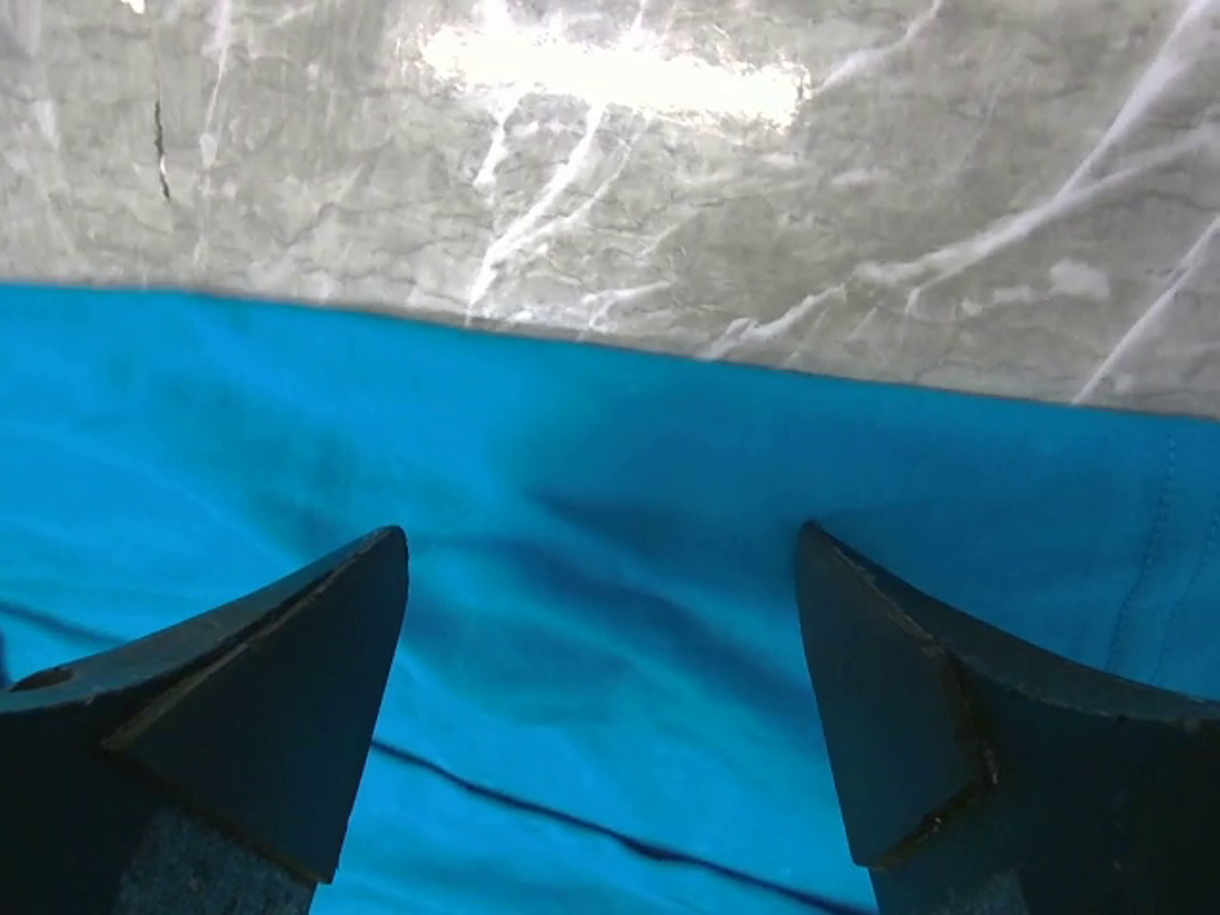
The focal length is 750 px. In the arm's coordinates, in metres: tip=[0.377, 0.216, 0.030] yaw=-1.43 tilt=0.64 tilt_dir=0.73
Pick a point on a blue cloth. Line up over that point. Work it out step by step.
Blue cloth: pixel (599, 744)
Where the gripper would land: (629, 515)
Offset right in the picture: about -0.010 m
Offset up in the picture: about -0.067 m
Picture right, in the arm's axes = (cos(yaw), sin(yaw)) = (cos(-1.43), sin(-1.43)) = (0.140, -0.990)
Picture up, in the arm's axes = (-sin(yaw), cos(yaw)) = (0.990, 0.140)
Move = offset right * picture right + offset up * picture up = -0.010 * (0.140, -0.990) + (-0.067) * (0.990, 0.140) = (-0.068, 0.001) m
Target = tip + move = (0.377, 0.216) + (-0.068, 0.001) = (0.309, 0.217) m
Distance to move = sqrt((-0.068)^2 + 0.001^2) = 0.068 m
Lined up before moving (within 0.02 m)? 0.068 >= 0.02, so no
